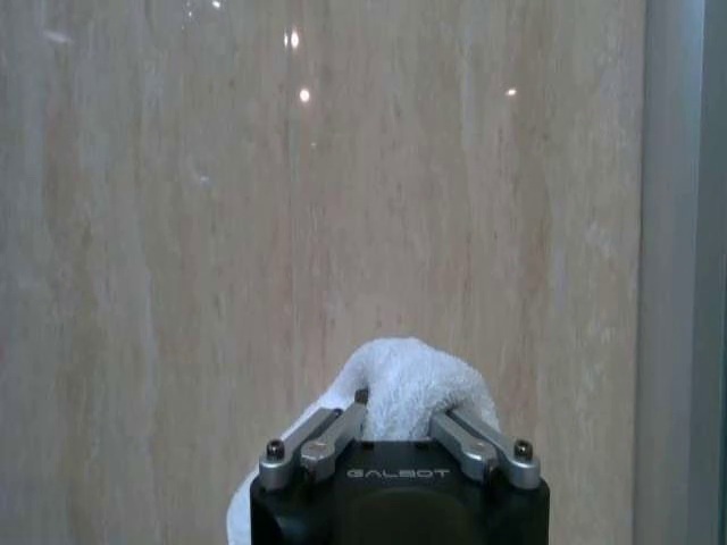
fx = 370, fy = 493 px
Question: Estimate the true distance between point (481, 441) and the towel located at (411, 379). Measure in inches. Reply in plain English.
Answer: Somewhere around 1.5 inches.

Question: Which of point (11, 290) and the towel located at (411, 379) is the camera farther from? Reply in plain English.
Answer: Point (11, 290) is the farther one.

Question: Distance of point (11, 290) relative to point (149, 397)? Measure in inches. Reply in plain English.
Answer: Roughly 4.2 inches in a straight line.

